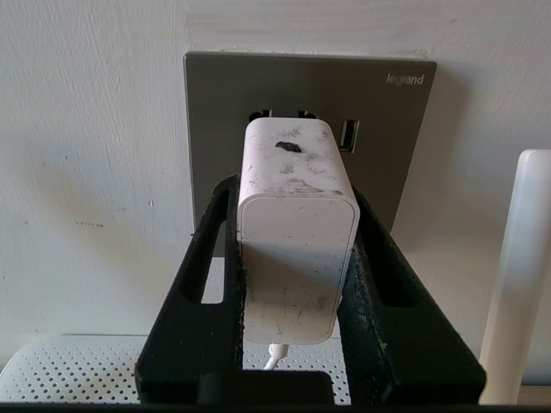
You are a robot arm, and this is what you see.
Q: Would the adapter need a longer hook than the white router to pull it in to the camera?
A: no
Q: If I tell you to grab whichever is farther right in the image, which do you take, the adapter or the dark grey wall socket?
A: the dark grey wall socket
Q: Sweeping across the image from its left edge, which of the dark grey wall socket or the white router would the gripper draw level with first?
A: the white router
Q: To check whether a tray fits between them, you run a ruler from the white router toward the adapter. Which way in the picture does it point, right or left?
A: right
Q: In the OpenGL convention, where the camera looks down the negative z axis, which object has the more negative z value, the adapter or the dark grey wall socket?
A: the dark grey wall socket
